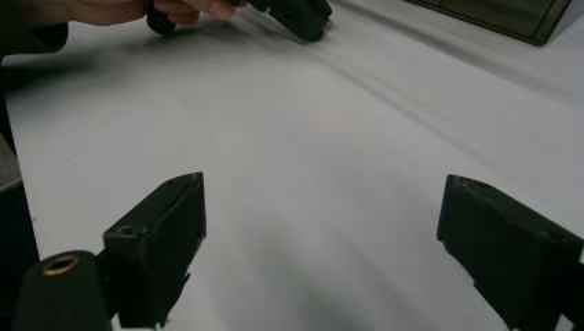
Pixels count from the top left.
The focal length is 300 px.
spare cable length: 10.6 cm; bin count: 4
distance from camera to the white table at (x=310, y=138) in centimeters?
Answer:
~18.5 centimeters.
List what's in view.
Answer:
Two black gripper fingers, a white surface, a person's hand, a black tool-like object and the edge of a dark box-like item.
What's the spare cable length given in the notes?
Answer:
The spare cable length is given as 10.6 cm.
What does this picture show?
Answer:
It shows an open black gripper over a white surface, with someone's hand and a black object near the top edge.
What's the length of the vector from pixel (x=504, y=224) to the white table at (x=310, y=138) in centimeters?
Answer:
~12.4 centimeters.
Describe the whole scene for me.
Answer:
Two black gripper fingers reach in from the lower left and lower right over a plain white surface. At the top left, a hand is next to a dark handheld object that looks like another gripper or tool. Part of a dark, box-like item shows in the top right corner.
